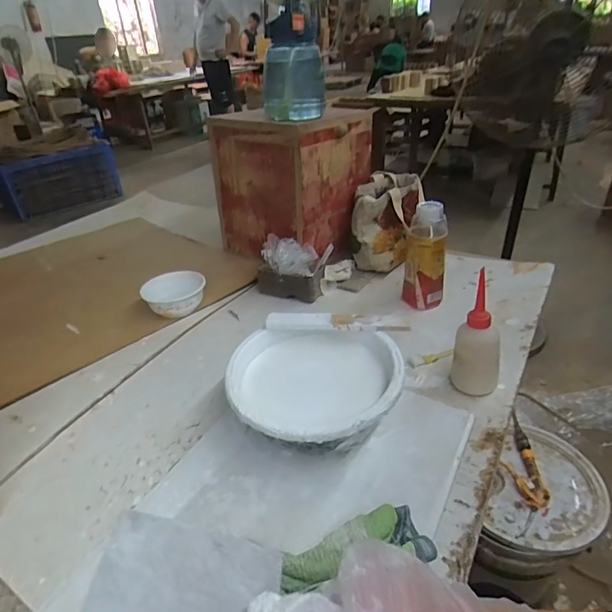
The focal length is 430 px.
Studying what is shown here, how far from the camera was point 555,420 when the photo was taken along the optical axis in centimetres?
129.7

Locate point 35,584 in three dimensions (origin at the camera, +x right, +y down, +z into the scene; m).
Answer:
(-0.270, 0.279, 0.434)

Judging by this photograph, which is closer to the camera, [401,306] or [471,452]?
[471,452]

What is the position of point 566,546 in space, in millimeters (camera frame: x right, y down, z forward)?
(471, 434, 785)

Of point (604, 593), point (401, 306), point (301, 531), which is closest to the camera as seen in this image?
point (301, 531)

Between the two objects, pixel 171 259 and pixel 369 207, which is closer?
pixel 369 207

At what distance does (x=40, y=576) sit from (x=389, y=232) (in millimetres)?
778

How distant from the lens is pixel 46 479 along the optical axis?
0.532 meters

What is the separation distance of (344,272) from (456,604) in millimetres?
691

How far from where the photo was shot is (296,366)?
61.1 centimetres

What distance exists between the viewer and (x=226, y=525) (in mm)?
461

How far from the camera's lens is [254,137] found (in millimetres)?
839

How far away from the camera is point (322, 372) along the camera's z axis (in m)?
0.603

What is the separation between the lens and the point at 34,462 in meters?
0.552

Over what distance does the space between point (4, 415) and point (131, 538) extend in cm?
46.4

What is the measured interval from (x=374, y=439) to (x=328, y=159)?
21.75 inches

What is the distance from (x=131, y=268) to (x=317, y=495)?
72.3cm

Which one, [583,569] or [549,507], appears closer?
[549,507]

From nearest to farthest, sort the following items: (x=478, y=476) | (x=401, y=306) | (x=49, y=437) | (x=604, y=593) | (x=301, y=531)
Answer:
(x=301, y=531) < (x=478, y=476) < (x=49, y=437) < (x=401, y=306) < (x=604, y=593)

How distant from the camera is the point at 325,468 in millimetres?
512

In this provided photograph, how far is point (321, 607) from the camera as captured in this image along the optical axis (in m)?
0.240

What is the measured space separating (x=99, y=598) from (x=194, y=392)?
0.410m

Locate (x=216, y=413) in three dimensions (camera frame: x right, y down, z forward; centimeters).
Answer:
(-12.7, 15.2, 61.1)
